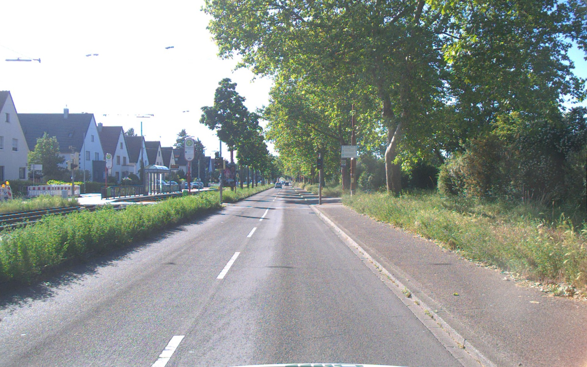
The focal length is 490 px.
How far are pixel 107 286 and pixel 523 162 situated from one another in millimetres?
19690

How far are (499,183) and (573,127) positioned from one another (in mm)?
4678

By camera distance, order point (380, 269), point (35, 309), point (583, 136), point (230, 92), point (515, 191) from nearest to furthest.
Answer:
point (35, 309) → point (380, 269) → point (583, 136) → point (515, 191) → point (230, 92)

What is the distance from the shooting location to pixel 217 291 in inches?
273

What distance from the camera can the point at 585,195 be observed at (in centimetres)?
1625

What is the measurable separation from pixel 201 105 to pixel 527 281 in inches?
1636

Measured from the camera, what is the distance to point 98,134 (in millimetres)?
79862

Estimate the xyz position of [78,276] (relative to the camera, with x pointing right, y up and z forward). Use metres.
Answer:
(-3.58, -1.49, 8.04)

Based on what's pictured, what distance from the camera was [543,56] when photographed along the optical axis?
15.7 meters

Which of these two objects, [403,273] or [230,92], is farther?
[230,92]

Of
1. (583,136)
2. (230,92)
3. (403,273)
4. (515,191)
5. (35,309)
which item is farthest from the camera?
(230,92)

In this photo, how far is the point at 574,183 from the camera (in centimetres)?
1726

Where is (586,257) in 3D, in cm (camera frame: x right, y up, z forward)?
(361, -92, 619)

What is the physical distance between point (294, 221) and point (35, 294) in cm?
1265

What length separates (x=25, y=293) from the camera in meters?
6.79

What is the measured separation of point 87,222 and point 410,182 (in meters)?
37.6

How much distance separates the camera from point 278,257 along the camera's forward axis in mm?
9925

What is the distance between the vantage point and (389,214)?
57.3ft

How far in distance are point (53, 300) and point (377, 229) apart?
980cm

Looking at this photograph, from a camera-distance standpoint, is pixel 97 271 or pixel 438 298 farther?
pixel 97 271

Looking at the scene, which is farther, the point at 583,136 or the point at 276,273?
the point at 583,136

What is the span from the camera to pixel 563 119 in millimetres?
21065

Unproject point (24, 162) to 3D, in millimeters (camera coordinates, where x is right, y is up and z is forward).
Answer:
(-32237, 2043, 58051)
